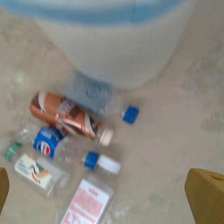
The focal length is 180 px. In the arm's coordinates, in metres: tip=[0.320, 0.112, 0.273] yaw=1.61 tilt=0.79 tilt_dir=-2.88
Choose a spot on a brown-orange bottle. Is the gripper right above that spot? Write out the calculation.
Brown-orange bottle: at (66, 117)
Where the gripper would land: (129, 169)
Error right in the picture ≈ -0.103 m
Error up in the picture ≈ 0.090 m
Picture right, in the arm's axes = (cos(yaw), sin(yaw)) = (cos(1.61), sin(1.61)) = (-0.039, 0.999)
Picture up, in the arm's axes = (-sin(yaw), cos(yaw)) = (-0.999, -0.039)
Move = error right × picture right + error up × picture up = -0.103 × (-0.039, 0.999) + 0.090 × (-0.999, -0.039) = (-0.086, -0.106) m
New position = tip + move = (0.320, 0.112) + (-0.086, -0.106) = (0.234, 0.006) m
Length of the move = √((-0.086)² + (-0.106)²) = 0.136 m
Lined up (within 0.02 m)? 0.136 ≥ 0.02, so no
